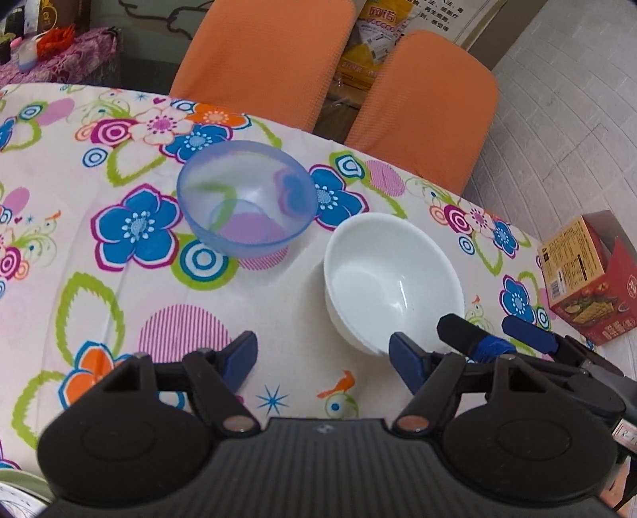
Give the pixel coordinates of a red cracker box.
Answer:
[585,279]

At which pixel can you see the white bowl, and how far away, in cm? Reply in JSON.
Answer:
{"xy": [392, 279], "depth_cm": 25.1}

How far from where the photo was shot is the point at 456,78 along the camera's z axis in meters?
0.61

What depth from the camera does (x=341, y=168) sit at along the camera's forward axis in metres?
0.31

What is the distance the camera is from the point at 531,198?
2.225 feet

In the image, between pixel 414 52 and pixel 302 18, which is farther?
pixel 414 52

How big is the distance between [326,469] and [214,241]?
152 mm

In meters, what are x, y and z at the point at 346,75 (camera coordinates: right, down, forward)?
(0.059, -0.660, 0.884)

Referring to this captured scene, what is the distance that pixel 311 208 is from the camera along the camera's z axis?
0.21 metres

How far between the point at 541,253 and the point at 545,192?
35.7 cm

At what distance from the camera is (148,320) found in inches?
6.47

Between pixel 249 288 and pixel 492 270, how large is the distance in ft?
0.96

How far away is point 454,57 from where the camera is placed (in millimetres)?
580

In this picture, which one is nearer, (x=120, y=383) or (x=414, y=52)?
(x=120, y=383)

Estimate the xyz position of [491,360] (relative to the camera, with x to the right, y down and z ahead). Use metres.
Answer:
(0.084, 0.049, 0.131)

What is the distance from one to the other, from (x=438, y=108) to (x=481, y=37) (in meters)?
0.59

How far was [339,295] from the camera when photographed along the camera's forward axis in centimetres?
23.1

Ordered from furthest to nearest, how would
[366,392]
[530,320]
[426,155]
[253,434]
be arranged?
[426,155] → [530,320] → [366,392] → [253,434]

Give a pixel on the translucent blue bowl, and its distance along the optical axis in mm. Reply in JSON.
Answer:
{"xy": [246, 199], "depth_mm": 241}

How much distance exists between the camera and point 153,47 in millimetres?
885
